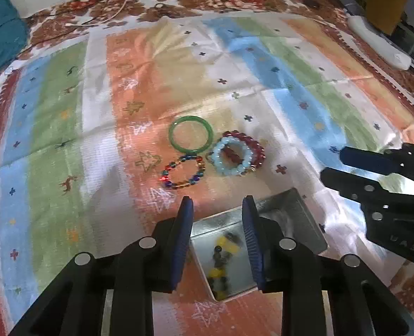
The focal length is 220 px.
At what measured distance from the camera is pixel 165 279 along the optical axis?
0.231 ft

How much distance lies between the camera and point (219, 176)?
327 millimetres

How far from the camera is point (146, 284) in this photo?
66 millimetres

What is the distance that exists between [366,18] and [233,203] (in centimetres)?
115.7

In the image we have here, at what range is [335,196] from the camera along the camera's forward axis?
12.06 inches

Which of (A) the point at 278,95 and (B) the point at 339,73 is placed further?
(B) the point at 339,73

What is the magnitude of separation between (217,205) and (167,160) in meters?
0.105

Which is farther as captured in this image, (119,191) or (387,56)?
(387,56)

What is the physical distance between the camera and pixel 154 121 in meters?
0.361

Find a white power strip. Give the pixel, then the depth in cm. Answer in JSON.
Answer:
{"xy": [379, 41], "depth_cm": 64.5}

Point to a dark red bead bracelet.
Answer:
[255,149]

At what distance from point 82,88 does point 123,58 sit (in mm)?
130

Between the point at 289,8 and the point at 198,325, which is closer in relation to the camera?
the point at 198,325

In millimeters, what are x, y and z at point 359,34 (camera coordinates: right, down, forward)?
(745, -640, 715)

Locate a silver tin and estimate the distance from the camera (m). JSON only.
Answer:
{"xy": [299, 218], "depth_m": 0.249}

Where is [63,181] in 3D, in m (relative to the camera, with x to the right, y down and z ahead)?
(-0.227, 0.026, 0.290)

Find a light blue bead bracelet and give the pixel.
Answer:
(230, 158)

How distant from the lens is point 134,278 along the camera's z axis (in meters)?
0.065

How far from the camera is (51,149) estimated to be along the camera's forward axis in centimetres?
31.1

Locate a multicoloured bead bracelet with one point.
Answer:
[183, 172]

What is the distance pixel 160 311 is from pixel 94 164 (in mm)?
231

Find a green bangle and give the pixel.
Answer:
(191,139)

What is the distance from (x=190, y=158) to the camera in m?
0.339
